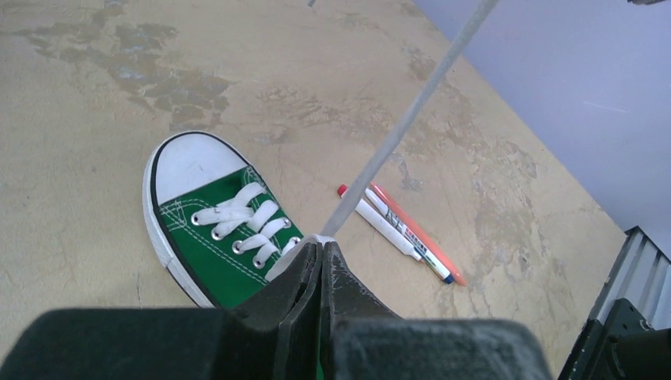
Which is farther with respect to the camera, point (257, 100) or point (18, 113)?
point (257, 100)

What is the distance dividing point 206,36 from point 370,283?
1.052ft

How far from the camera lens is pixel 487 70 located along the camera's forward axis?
641 mm

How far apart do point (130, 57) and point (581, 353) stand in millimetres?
553

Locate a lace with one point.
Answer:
(403,127)

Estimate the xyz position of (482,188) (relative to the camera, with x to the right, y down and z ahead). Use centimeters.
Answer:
(18.7, -0.6, 44.7)

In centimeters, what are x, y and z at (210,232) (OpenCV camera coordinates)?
(-8.7, 2.6, 22.9)

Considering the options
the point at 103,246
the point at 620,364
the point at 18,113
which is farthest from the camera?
the point at 620,364

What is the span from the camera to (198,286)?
8.58 inches

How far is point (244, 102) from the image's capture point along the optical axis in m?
0.351

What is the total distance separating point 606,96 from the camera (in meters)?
0.527

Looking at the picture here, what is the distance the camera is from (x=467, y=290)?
1.131 feet

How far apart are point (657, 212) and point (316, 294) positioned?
67.9 cm

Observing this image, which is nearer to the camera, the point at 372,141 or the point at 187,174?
the point at 187,174

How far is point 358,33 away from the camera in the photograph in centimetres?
52.5

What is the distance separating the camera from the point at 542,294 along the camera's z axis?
0.390m

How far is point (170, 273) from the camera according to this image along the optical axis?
9.06 inches

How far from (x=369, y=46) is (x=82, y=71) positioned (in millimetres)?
372
